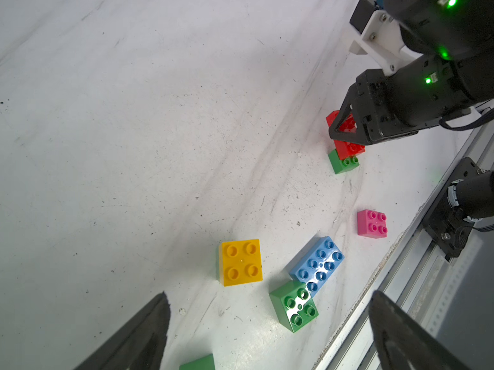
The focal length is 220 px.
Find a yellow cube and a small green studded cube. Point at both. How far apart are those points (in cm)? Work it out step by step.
Yellow cube: at (240, 266), depth ≈ 17.2 cm
Small green studded cube: at (291, 300), depth ≈ 21.1 cm
Gap in the image plane ≈ 6.5 cm
Depth gap = 21.1 − 17.2 = 3.9 cm
Total distance = √(gap in the image plane² + depth gap²) = √(6.5² + 3.9²) = 7.6 cm
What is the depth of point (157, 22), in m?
0.312
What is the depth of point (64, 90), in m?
0.247
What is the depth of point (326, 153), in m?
0.326
